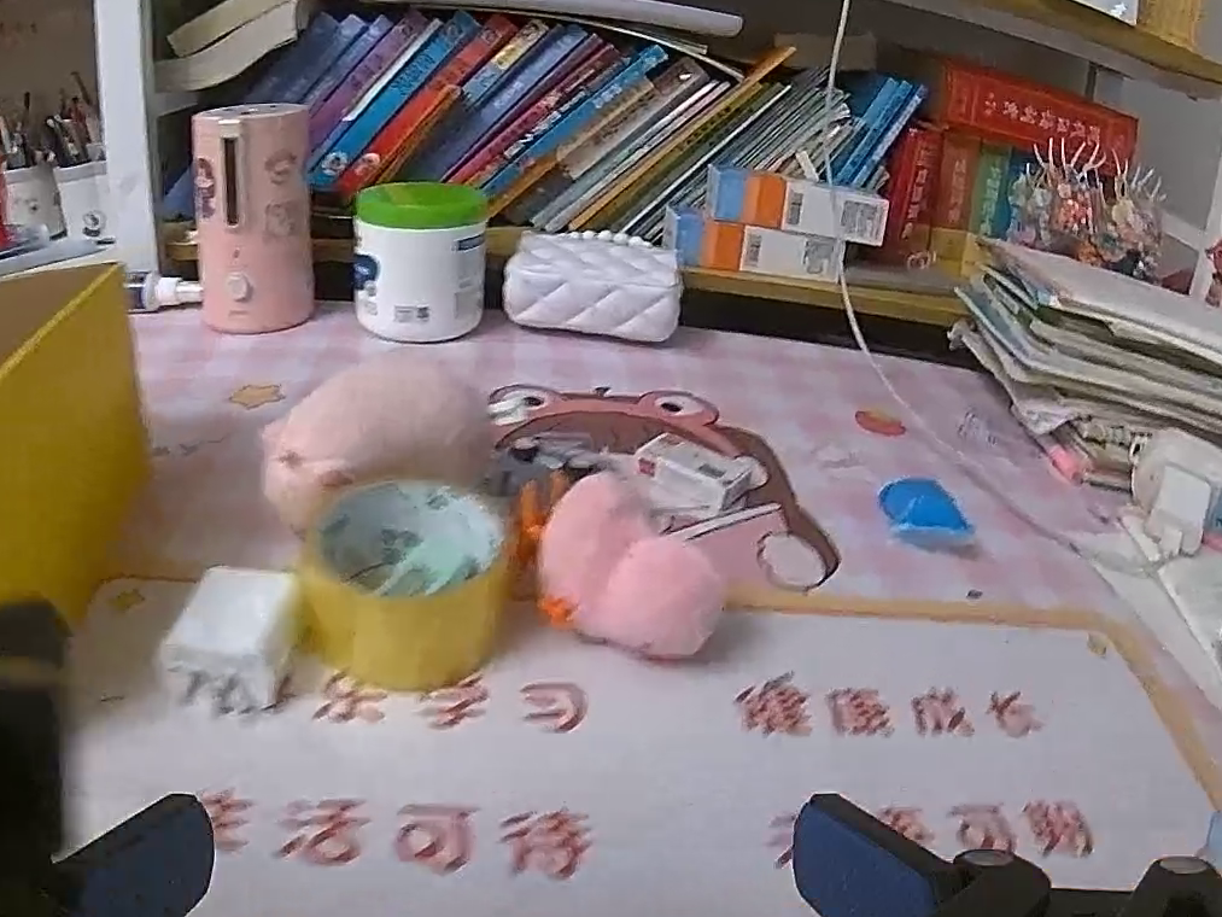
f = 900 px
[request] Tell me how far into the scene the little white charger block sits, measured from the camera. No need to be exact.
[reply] The little white charger block has a depth from the camera of 0.31 m.
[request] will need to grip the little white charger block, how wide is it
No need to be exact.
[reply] The little white charger block measures 0.05 m across.
